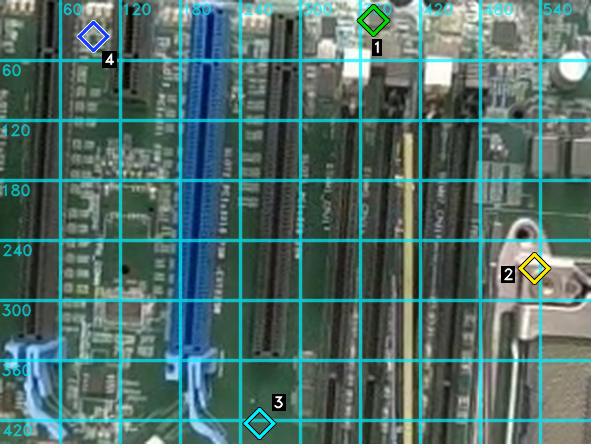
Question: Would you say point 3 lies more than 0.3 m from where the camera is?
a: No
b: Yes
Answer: a: No

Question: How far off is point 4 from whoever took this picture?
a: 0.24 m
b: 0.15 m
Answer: a: 0.24 m

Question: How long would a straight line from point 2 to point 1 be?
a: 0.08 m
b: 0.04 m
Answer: a: 0.08 m

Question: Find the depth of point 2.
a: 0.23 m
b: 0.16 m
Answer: a: 0.23 m

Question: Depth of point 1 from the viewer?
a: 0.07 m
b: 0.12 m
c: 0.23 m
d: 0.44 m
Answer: c: 0.23 m

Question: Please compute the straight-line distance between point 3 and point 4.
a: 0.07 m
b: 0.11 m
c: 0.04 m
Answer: b: 0.11 m

